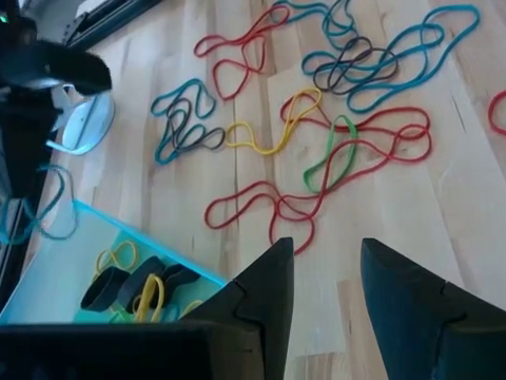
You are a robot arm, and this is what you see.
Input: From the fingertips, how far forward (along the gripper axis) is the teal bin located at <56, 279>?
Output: About 25.6 cm
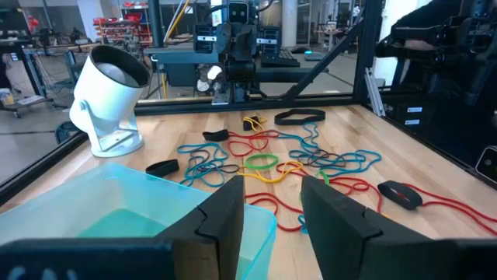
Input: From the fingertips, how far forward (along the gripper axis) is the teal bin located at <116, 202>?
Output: About 22.9 cm
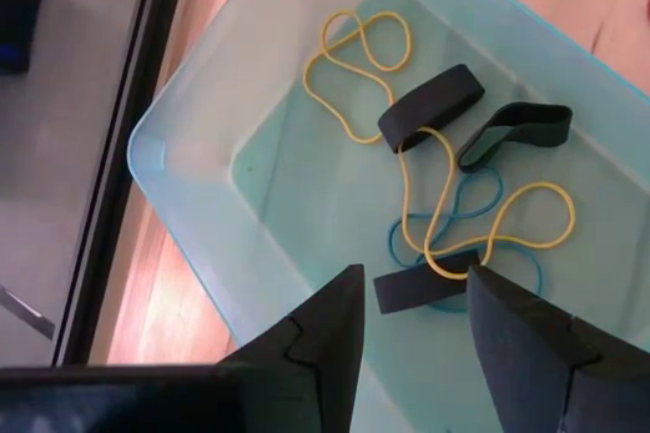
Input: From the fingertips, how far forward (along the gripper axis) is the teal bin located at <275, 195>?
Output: About 15.5 cm
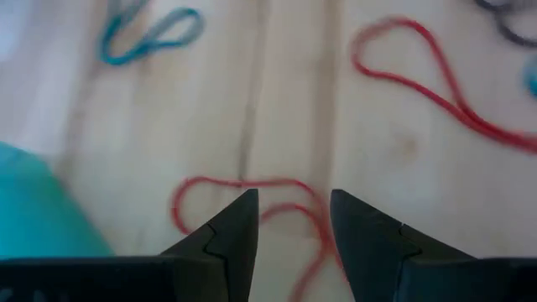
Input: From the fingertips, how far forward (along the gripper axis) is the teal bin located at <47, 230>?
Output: About 2.5 cm
